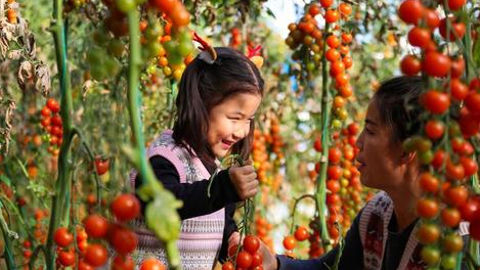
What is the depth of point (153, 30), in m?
0.877
